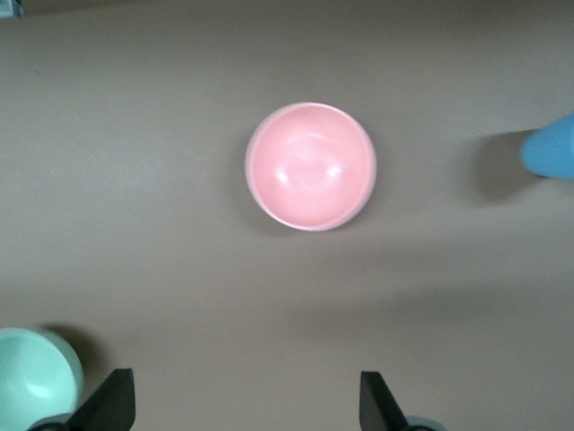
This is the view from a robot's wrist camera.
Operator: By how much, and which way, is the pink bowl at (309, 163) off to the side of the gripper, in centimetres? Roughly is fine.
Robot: right by 5 centimetres
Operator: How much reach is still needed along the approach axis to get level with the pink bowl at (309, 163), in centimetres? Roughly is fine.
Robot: ~30 centimetres
